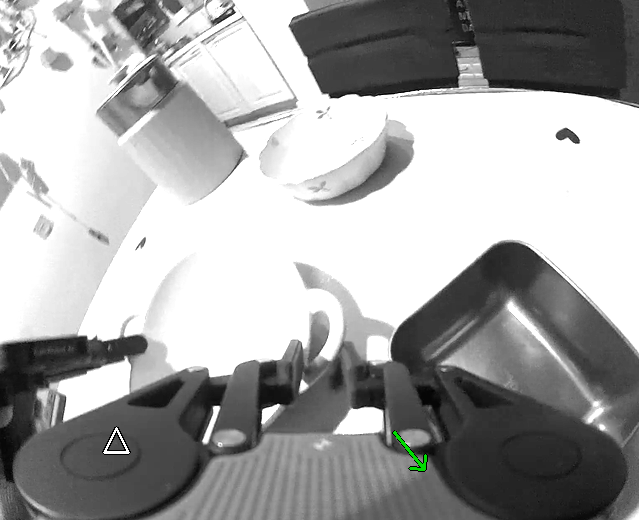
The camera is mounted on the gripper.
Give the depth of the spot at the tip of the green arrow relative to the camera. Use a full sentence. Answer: The spot at the tip of the green arrow appears at a camera distance of 51 millimetres.
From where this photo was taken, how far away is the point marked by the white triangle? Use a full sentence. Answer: Along the camera's viewing axis, the point marked by the white triangle is 51 millimetres out.
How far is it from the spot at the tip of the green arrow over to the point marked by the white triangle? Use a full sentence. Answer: Between the spot at the tip of the green arrow and the point marked by the white triangle, the distance is 68 millimetres.
